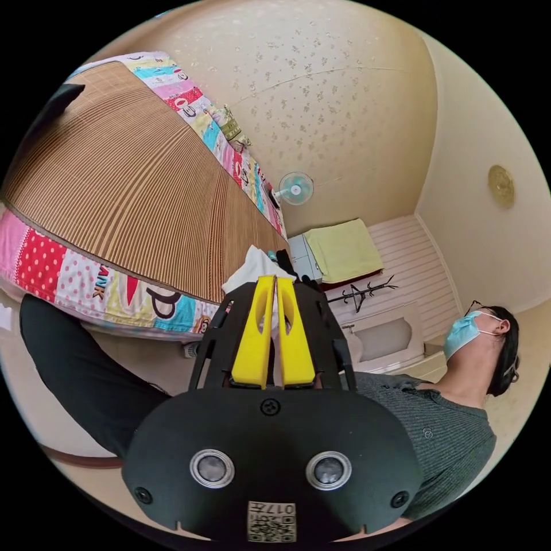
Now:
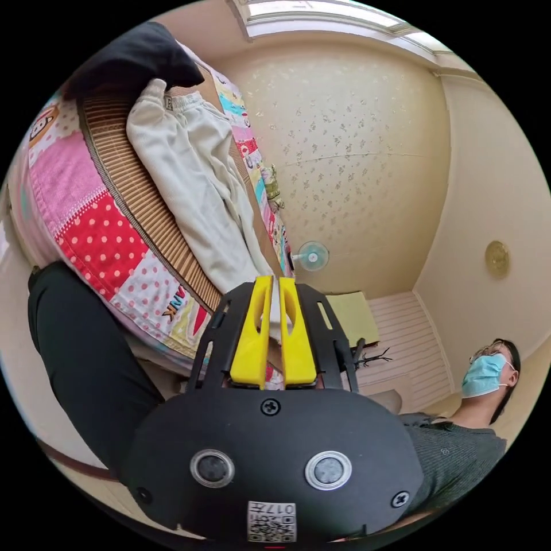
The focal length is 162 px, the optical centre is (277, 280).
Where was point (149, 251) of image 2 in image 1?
[68, 250]
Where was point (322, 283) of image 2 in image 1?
[312, 215]
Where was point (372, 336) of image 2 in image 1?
[376, 264]
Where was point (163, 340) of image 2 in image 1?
[104, 317]
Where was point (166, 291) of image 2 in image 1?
[89, 276]
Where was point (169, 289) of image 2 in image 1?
[91, 273]
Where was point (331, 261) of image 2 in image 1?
[319, 190]
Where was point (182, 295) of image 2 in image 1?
[105, 274]
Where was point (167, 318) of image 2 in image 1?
[97, 298]
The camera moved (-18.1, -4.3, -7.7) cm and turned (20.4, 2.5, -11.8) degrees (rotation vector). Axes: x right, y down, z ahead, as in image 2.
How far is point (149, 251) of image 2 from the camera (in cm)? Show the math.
In image 1: (68, 250)
Lens distortion: too large to triangulate
Estimated depth: about 22.5 cm
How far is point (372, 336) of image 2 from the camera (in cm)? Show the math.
In image 1: (376, 264)
Lens distortion: too large to triangulate
Estimated depth: about 240.0 cm
